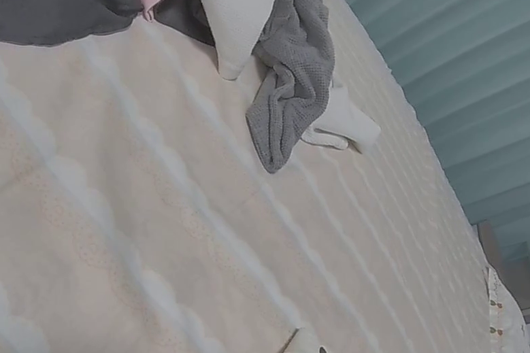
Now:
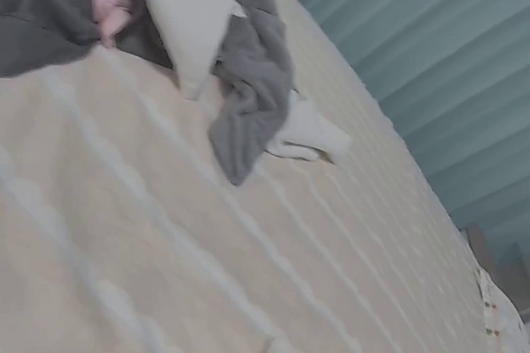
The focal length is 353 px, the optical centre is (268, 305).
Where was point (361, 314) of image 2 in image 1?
[380, 309]
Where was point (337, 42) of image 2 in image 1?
[365, 25]
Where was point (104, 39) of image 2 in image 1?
[145, 10]
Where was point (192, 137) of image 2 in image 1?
[231, 120]
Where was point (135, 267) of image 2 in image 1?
[176, 255]
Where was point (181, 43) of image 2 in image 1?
[225, 21]
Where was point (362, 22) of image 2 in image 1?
[385, 10]
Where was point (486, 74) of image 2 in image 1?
[512, 72]
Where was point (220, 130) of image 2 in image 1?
[258, 114]
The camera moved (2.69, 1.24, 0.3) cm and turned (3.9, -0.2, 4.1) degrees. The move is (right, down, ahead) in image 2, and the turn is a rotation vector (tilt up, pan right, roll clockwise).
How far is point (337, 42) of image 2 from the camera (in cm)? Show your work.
Same point in image 1: (365, 25)
Lens distortion: too large to triangulate
Depth by eye ≈ 113.3 cm
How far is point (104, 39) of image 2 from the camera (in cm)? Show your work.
Same point in image 1: (145, 10)
Lens distortion: too large to triangulate
Depth by eye ≈ 25.3 cm
